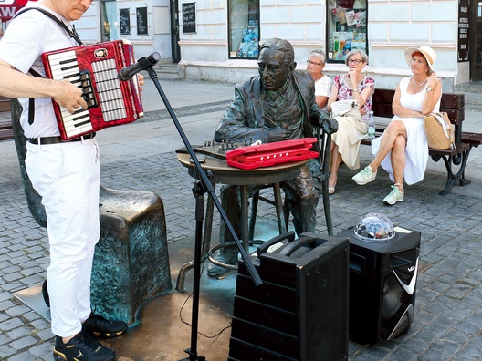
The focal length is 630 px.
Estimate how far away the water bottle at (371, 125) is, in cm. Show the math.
Edge pixels: (372, 110), (371, 139)
Real size parallel to the image plane ~ 30.8 cm
Apparent size = sqrt((372 - 371)**2 + (139 - 110)**2) = 29 px
Distance from the camera = focal length * real size / apparent size = 630 * 30.8 / 29 = 669.1 cm
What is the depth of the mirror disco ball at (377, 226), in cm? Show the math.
Edge pixels: (353, 228), (394, 227)
Real size parallel to the image plane ~ 20.6 cm
Apparent size = sqrt((394 - 353)**2 + (228 - 227)**2) = 41 px
Distance from the camera = focal length * real size / apparent size = 630 * 20.6 / 41 = 316.5 cm
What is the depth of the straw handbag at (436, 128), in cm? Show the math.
Edge pixels: (440, 112), (440, 150)
Real size parallel to the image plane ~ 35.5 cm
Apparent size = 150 - 112 = 38 px
Distance from the camera = focal length * real size / apparent size = 630 * 35.5 / 38 = 588.6 cm
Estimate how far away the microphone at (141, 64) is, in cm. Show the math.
Edge pixels: (118, 77), (161, 58)
Real size parallel to the image plane ~ 19.1 cm
Apparent size = sqrt((161 - 118)**2 + (77 - 58)**2) = 47 px
Distance from the camera = focal length * real size / apparent size = 630 * 19.1 / 47 = 256.0 cm
